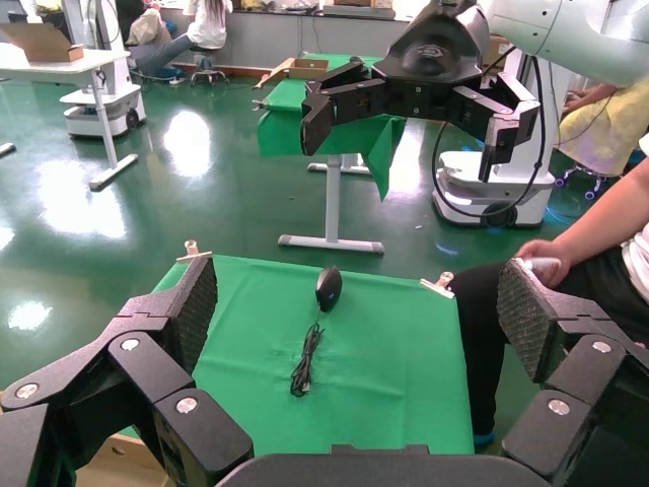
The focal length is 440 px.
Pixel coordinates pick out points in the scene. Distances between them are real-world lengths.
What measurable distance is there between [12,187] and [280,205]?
156.1 cm

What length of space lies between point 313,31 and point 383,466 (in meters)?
5.07

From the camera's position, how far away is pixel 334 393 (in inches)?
25.94

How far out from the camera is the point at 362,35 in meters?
4.57

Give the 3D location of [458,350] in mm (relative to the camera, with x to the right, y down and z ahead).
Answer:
(227, 181, 737)

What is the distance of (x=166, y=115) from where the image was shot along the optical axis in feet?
12.18

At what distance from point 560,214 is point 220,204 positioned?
198.9 centimetres

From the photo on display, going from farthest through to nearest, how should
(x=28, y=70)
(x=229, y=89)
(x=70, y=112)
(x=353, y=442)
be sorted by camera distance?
(x=229, y=89) > (x=70, y=112) > (x=28, y=70) > (x=353, y=442)

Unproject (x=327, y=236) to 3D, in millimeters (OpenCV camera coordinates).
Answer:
(14, -31, 2135)

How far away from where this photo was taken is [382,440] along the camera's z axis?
0.60m

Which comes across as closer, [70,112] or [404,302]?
[404,302]

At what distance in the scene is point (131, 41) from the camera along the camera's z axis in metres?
4.26

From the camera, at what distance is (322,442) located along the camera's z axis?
593 mm

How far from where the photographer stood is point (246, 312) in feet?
2.59

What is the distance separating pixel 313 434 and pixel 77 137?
3.34m

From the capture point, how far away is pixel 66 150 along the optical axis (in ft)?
9.90

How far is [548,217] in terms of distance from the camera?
2.55 meters

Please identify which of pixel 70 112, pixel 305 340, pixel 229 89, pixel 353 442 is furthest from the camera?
pixel 229 89

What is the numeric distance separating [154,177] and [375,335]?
2388mm

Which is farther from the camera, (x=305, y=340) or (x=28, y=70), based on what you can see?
(x=28, y=70)

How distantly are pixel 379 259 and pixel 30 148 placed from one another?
254.6cm

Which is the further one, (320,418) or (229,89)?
(229,89)

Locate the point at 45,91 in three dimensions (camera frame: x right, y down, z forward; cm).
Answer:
(-258.9, -140.7, 411.4)
